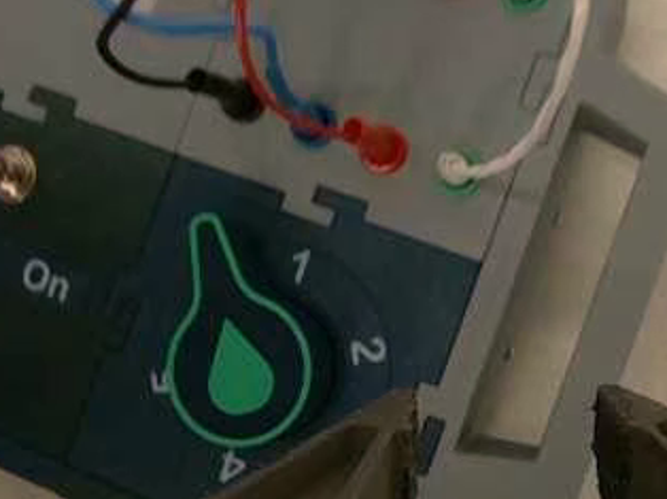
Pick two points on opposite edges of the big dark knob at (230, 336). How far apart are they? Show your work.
Real size ≈ 3.9 cm
Opposite edges: (171, 388), (275, 297)
Size in pixels = √((275 − 171)² + (388 − 297)²) = 138 px
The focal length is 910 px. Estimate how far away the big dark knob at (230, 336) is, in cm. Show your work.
Distance from the camera = focal length × real size ÷ size in pixels = 910 × 3.9 ÷ 138 = 25.7 cm
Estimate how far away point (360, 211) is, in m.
0.266
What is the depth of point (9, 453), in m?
0.279
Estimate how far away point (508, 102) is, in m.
0.261
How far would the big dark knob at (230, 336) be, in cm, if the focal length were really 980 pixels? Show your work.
Distance from the camera = focal length × real size ÷ size in pixels = 980 × 3.9 ÷ 138 = 27.7 cm
